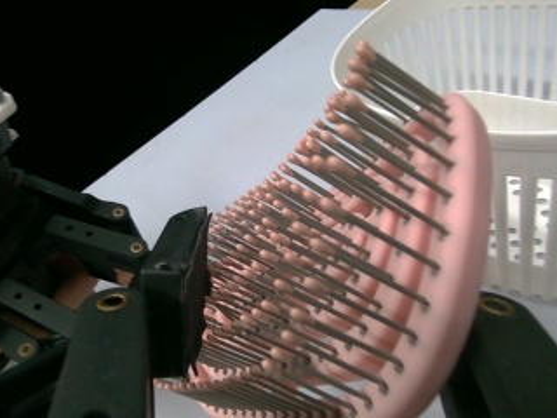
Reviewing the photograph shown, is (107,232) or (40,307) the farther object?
(107,232)

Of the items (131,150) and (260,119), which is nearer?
(260,119)

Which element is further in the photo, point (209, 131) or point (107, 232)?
point (209, 131)

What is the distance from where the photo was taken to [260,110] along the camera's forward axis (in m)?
0.408

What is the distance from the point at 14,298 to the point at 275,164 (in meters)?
0.227

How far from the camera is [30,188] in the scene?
168 millimetres

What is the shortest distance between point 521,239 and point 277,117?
269 mm

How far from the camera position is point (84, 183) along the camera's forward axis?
958mm

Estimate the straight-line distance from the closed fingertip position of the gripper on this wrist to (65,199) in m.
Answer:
0.115

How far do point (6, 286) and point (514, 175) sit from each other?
19.1 cm

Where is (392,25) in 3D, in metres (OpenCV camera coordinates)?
(0.063, -0.103, 0.218)

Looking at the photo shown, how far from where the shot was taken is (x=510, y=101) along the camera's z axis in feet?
0.745

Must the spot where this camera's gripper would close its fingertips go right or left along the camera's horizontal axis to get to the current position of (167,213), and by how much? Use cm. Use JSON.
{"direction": "left", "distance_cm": 10.2}

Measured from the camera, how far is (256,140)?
1.210ft

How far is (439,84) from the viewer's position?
248 millimetres

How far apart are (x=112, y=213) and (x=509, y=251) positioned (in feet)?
0.566

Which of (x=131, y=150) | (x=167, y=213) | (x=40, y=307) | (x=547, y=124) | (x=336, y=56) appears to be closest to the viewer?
(x=40, y=307)

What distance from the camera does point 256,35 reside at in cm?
104.0

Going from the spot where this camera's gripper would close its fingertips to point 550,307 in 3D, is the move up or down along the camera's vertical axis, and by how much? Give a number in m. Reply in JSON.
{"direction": "down", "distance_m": 0.037}

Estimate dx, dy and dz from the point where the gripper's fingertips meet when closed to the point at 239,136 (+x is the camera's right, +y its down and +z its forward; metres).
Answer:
(-0.039, -0.081, 0.275)

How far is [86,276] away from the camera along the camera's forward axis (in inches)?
7.72

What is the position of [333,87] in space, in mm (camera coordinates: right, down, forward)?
(52, -118, 374)

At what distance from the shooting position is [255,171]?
1.102ft

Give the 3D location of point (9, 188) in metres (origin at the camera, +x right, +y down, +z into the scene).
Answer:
(-0.116, -0.009, 0.153)

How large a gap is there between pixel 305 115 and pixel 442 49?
0.148 meters

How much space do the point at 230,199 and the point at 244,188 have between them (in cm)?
1.5

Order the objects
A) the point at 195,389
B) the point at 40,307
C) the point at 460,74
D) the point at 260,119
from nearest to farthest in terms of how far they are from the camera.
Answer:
the point at 195,389 < the point at 40,307 < the point at 460,74 < the point at 260,119
